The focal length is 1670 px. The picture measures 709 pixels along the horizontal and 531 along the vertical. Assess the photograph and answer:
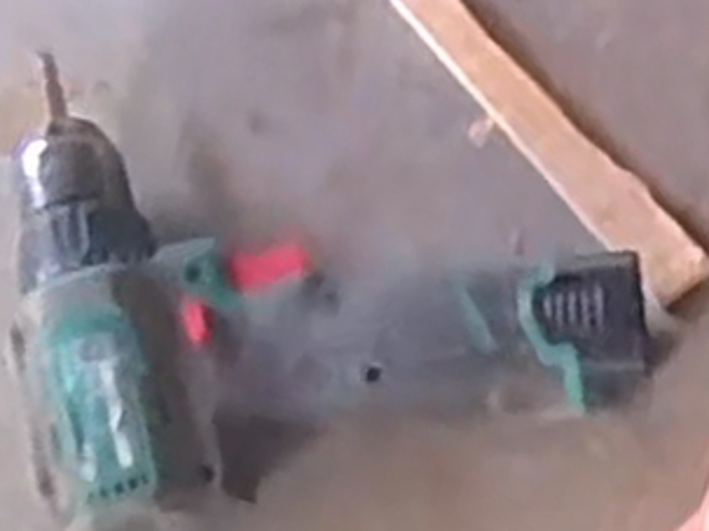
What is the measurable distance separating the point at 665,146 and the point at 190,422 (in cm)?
19.5

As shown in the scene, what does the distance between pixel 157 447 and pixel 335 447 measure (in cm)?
6.5

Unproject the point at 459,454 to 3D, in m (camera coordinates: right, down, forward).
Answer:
(0.036, 0.064, 0.565)

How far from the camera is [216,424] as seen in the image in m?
0.544

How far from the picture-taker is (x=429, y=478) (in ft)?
1.855

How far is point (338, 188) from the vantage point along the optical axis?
61.9cm

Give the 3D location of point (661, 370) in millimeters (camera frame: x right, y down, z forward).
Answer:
(105, 36, 568)

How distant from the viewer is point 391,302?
1.818 ft

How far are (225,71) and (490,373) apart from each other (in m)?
0.170

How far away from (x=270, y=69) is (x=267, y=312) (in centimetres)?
11.9

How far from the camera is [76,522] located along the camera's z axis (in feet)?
1.752

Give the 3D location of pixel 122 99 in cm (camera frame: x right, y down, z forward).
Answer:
(-8.6, -6.3, 65.2)

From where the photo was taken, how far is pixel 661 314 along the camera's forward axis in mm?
575

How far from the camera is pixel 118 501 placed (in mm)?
530

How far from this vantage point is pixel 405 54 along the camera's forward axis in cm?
63.2

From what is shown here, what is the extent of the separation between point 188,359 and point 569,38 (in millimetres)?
192

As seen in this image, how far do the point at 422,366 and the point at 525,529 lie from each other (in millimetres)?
64

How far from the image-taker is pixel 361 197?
617 mm
